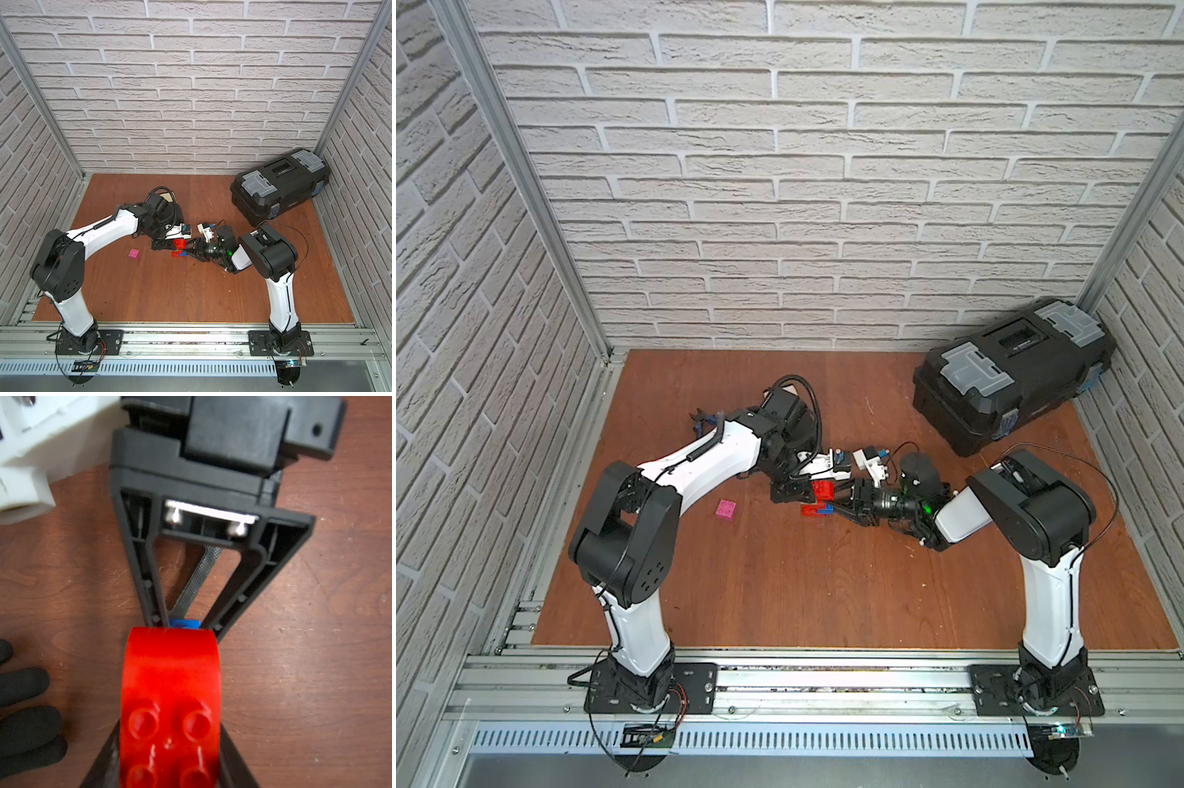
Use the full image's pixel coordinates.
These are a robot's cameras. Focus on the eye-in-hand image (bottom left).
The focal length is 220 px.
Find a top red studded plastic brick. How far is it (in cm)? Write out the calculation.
Location: (170, 684)
Edges: (121, 707), (221, 710)
Size in the image = √((221 - 121)² + (710 - 707)²) = 100 px
Physical size ≈ 3.2 cm
Distance from the camera = focal length · physical size / size in the image = 220 · 3.2 / 100 = 7.0 cm
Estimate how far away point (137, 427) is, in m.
0.078
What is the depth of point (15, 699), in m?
0.156
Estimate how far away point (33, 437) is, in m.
0.085
